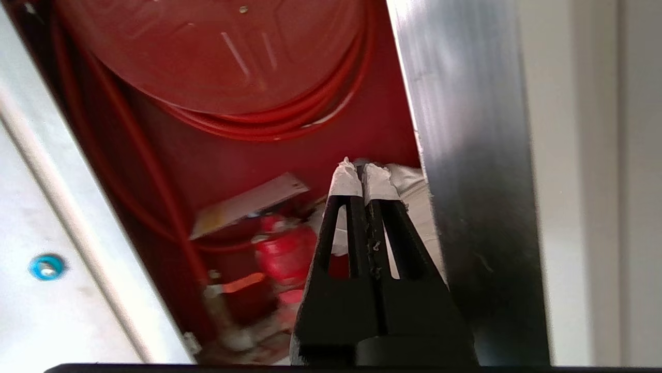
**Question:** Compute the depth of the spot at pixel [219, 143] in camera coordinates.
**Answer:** 24.1 in

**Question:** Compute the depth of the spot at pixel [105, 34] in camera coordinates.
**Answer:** 15.9 in

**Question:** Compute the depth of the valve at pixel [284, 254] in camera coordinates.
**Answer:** 22.2 in

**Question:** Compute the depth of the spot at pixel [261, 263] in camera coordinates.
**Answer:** 23.1 in

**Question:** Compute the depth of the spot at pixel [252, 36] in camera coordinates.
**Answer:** 17.2 in

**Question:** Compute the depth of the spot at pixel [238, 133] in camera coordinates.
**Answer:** 20.9 in

